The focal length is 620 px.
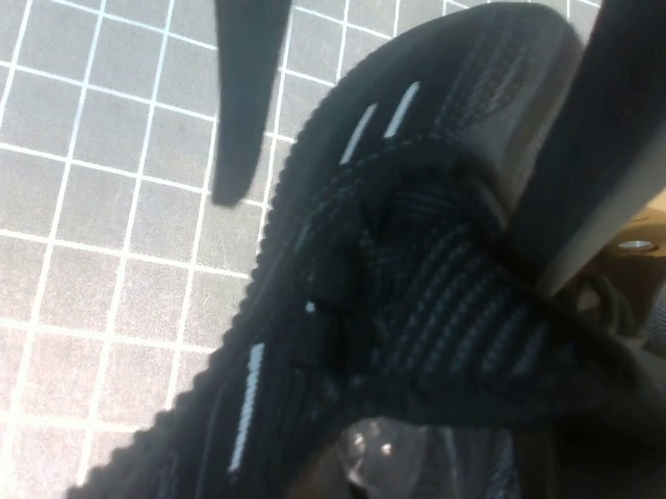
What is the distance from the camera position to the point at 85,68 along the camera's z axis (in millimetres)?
376

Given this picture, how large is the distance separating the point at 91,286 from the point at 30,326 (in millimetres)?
37

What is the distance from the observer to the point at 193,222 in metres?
0.385

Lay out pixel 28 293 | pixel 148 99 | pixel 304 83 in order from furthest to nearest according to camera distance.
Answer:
pixel 304 83, pixel 148 99, pixel 28 293

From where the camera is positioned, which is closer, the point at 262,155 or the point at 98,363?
the point at 98,363

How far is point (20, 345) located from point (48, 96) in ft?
0.470

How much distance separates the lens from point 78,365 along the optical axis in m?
0.347

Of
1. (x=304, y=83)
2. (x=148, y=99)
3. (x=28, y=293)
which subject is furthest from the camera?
(x=304, y=83)

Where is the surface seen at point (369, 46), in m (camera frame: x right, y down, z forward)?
(0.033, -0.153, 0.455)

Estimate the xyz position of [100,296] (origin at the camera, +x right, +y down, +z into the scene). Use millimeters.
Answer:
(-127, 23, 357)

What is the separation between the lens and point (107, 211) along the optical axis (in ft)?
1.203

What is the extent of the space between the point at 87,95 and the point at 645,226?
349 mm

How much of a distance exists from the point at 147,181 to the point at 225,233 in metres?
0.056

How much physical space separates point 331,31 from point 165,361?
254mm

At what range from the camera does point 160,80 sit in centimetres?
39.2

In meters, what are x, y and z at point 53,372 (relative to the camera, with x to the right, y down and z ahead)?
(-0.146, 0.063, 0.342)

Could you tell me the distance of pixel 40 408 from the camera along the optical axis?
0.337m

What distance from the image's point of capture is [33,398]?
0.336 meters

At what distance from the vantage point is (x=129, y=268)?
14.41 inches

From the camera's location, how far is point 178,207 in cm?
38.3

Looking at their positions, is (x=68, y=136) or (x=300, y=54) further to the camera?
(x=300, y=54)

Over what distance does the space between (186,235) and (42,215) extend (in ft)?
0.262
